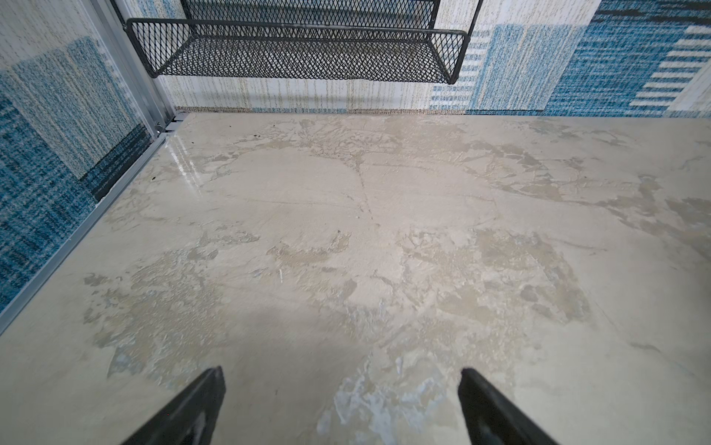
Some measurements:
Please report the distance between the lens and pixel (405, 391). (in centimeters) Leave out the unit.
15.1
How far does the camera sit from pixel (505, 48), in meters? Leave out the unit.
0.361
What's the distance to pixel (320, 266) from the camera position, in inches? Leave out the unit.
8.2
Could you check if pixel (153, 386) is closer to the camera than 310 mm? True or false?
true
